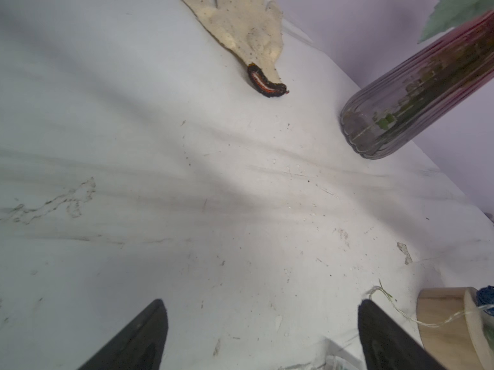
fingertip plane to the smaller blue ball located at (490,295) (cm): 10.2
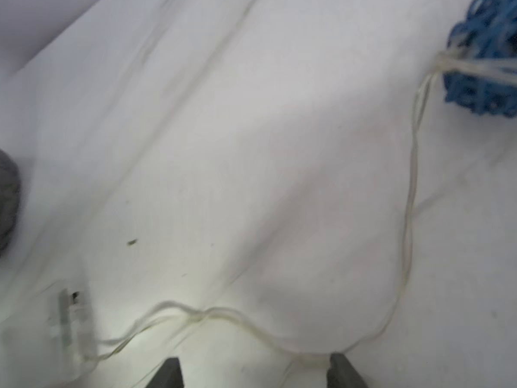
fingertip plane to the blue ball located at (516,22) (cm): 3.2
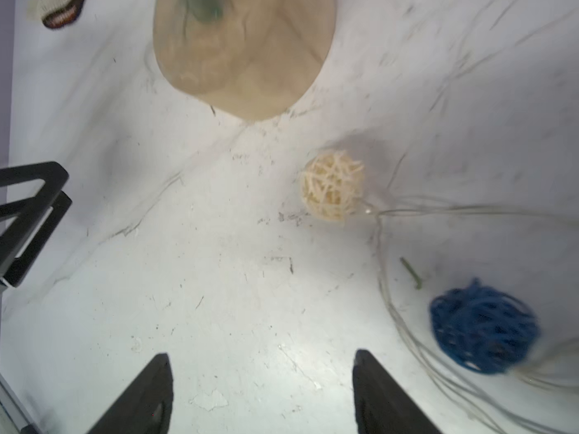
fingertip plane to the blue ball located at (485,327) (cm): 1.0
